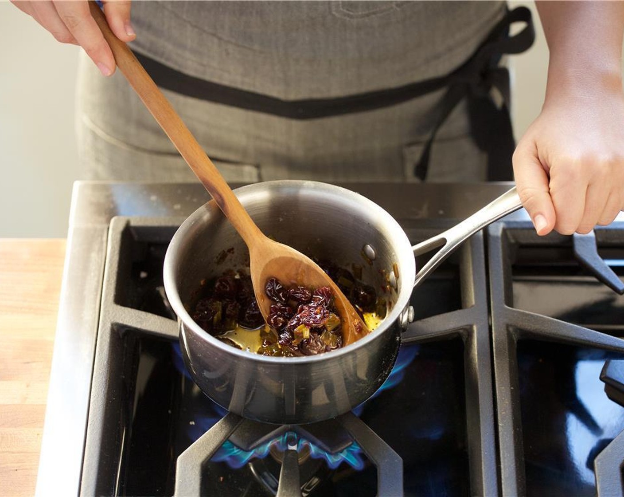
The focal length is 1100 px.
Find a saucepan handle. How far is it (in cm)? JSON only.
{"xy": [464, 231], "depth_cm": 73.8}
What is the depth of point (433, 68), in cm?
97.1
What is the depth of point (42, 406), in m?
0.752
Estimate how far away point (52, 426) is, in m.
0.723
